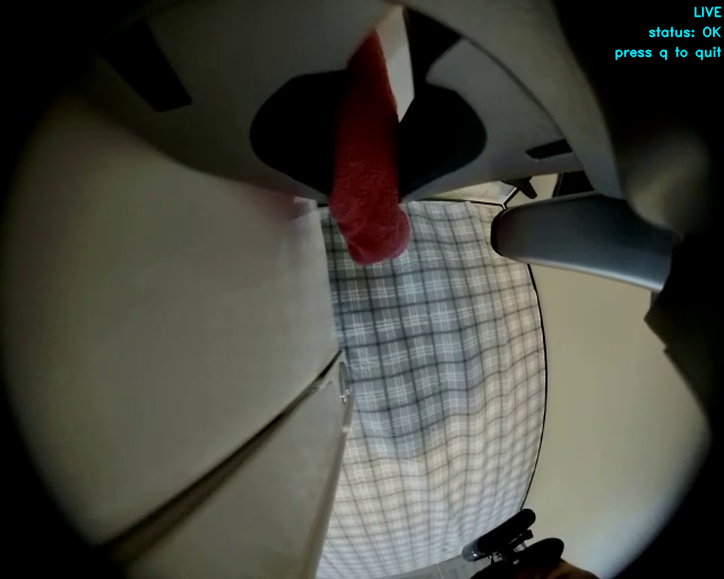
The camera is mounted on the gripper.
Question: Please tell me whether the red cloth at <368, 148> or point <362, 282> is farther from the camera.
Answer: Point <362, 282>

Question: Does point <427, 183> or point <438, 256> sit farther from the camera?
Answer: Point <438, 256>

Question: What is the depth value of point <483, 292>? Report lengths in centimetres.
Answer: 42.8 cm

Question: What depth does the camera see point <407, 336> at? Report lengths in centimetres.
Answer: 39.9 cm

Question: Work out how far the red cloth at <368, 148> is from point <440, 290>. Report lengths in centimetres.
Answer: 38.6 cm

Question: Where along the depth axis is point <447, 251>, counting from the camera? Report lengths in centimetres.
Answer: 43.4 cm

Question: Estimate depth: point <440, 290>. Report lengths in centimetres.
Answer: 40.0 cm

